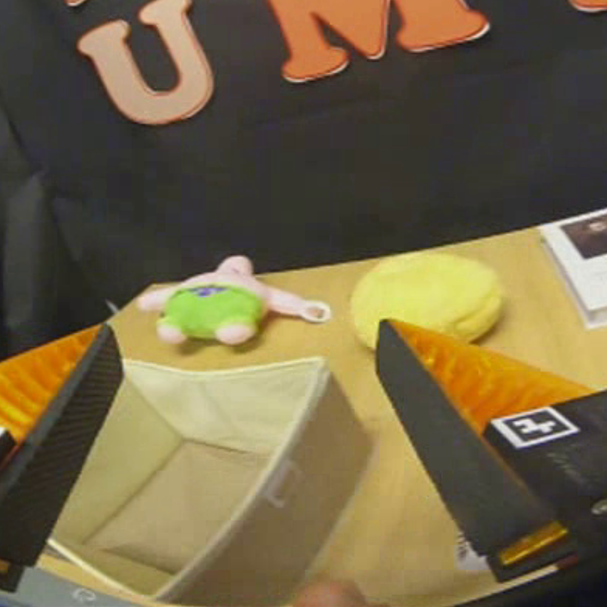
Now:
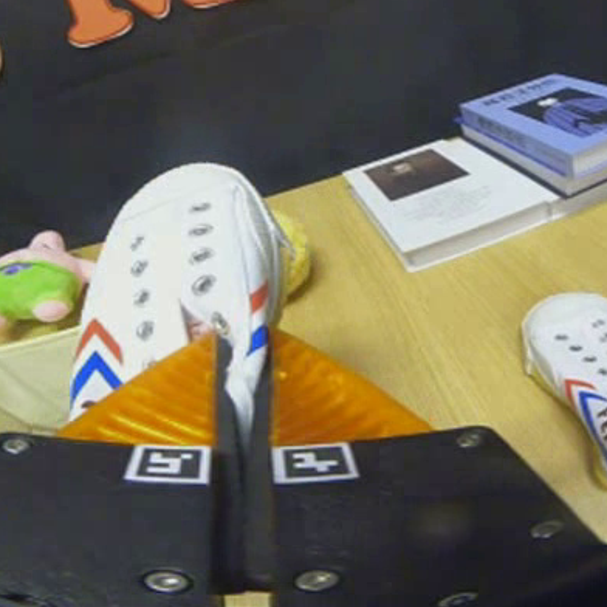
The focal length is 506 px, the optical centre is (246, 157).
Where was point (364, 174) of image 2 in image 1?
[560, 229]
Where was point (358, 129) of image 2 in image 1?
[560, 183]
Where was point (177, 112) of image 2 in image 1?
[381, 151]
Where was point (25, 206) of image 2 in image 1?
[218, 229]
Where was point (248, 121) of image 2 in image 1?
[450, 167]
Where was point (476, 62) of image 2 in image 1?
out of view
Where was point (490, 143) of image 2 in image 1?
out of view
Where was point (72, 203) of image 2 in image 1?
[265, 230]
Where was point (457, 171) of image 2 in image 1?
out of view
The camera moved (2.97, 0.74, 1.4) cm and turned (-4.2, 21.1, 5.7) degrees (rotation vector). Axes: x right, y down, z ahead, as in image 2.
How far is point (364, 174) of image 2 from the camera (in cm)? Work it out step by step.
Same point in image 1: (560, 229)
Lens distortion: too large to triangulate
Depth ≈ 69.4 cm
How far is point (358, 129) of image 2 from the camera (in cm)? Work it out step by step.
Same point in image 1: (560, 183)
Lens distortion: too large to triangulate
Depth ≈ 87.6 cm
